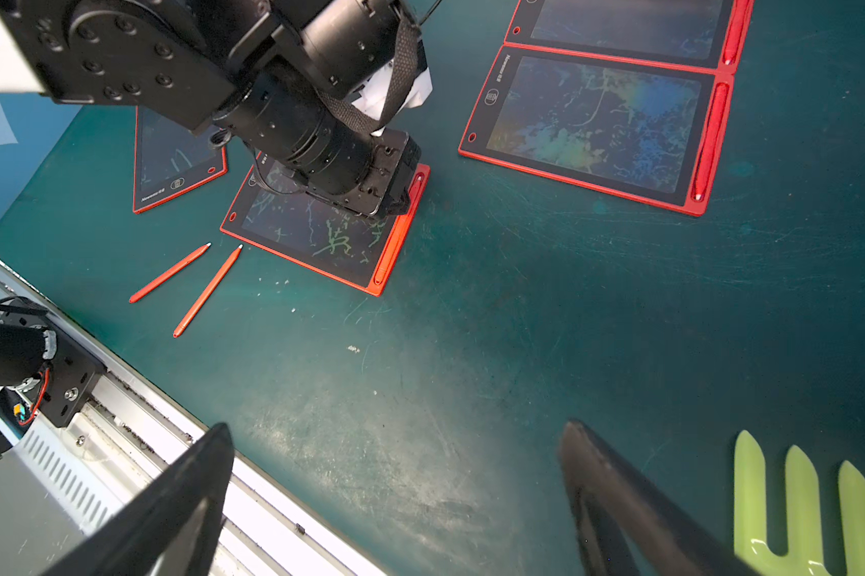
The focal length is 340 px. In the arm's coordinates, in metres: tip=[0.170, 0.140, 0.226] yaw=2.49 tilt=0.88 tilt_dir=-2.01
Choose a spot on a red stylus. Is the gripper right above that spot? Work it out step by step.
Red stylus: at (192, 256)
Spot straight below the gripper: (456, 420)
Gap right in the image ≈ -0.305 m
Gap up in the image ≈ 0.162 m
Image right, in the arm's axes = (cos(yaw), sin(yaw)) = (cos(2.49), sin(2.49)) = (-0.795, 0.606)
Image up, in the arm's axes = (-sin(yaw), cos(yaw)) = (-0.606, -0.795)
Move = gap right × image right + gap up × image up = -0.305 × (-0.795, 0.606) + 0.162 × (-0.606, -0.795) = (0.144, -0.314) m
Goal = tip + move = (0.170, 0.140) + (0.144, -0.314) = (0.314, -0.174) m
Length of the move = √(0.144² + (-0.314)²) = 0.345 m
Lined up (within 0.02 m)? 0.345 ≥ 0.02, so no
